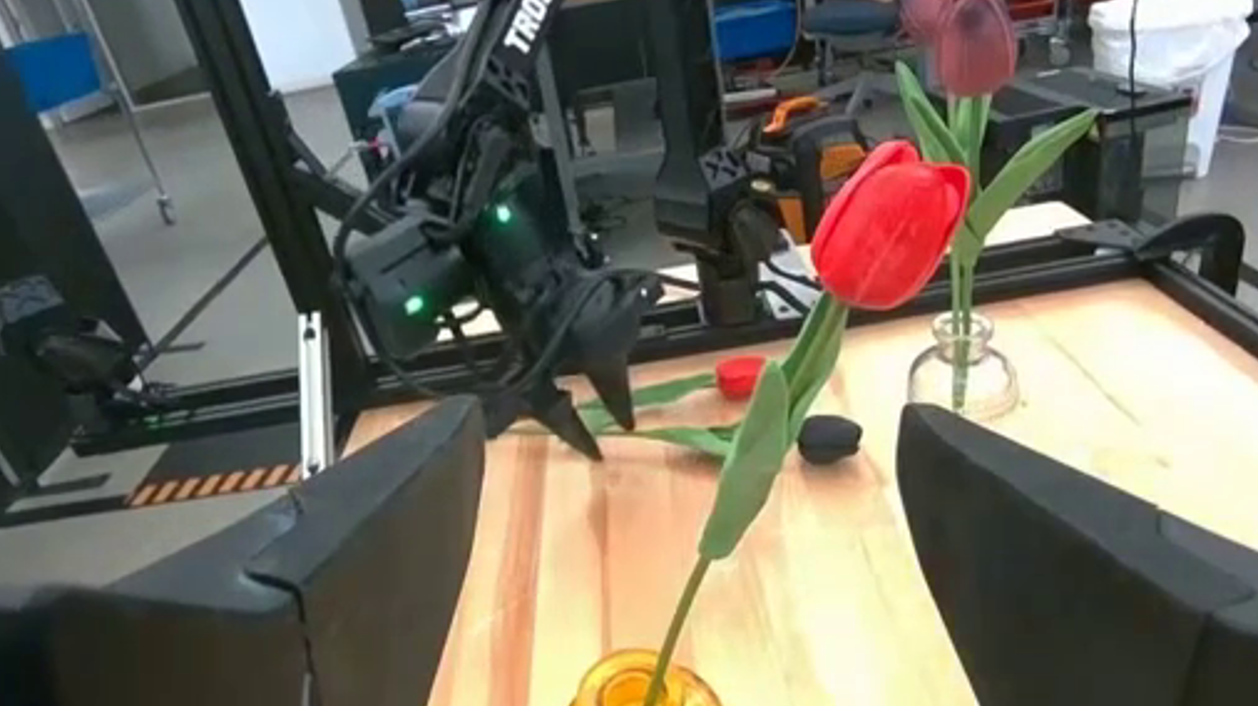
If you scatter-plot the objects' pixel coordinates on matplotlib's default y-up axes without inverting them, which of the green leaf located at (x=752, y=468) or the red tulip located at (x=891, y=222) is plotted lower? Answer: The red tulip.
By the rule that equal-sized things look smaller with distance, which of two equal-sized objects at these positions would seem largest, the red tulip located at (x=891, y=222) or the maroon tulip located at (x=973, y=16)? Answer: The red tulip.
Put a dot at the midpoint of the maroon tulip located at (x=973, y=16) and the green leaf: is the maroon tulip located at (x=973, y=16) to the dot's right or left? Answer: Right.
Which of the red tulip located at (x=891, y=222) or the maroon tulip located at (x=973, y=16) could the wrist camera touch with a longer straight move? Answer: The maroon tulip.
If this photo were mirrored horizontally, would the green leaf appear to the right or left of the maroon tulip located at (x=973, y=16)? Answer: Right.
